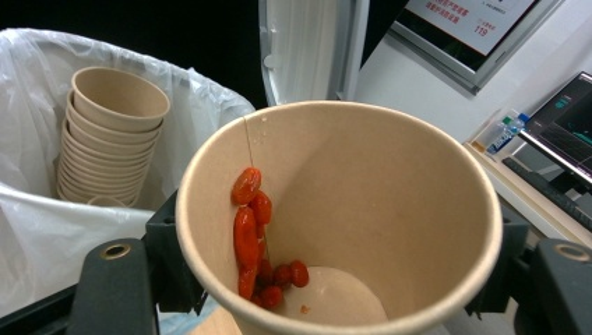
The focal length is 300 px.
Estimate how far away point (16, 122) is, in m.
0.227
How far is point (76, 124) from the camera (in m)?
0.240
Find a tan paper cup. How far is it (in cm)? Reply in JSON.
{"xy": [387, 217], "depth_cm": 11.3}
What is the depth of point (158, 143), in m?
0.322
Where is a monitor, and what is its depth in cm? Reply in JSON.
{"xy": [557, 130], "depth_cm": 137.9}
